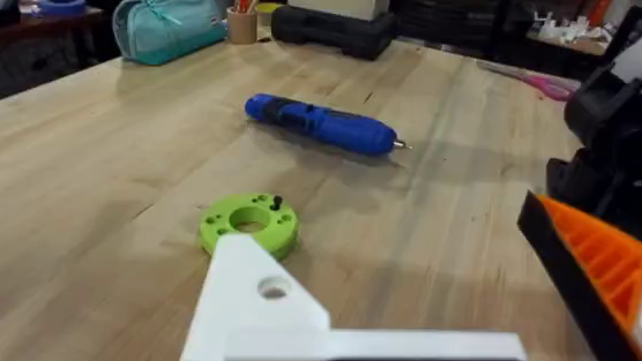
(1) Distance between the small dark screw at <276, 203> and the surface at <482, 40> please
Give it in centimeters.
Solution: About 198.7 centimeters
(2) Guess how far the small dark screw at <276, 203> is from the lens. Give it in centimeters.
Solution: About 40.4 centimeters
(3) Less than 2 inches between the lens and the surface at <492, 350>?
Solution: No
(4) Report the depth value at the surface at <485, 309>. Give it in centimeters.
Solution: About 34.6 centimeters
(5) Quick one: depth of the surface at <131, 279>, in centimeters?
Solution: About 35.0 centimeters
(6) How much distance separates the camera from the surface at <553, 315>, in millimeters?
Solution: About 345 millimeters
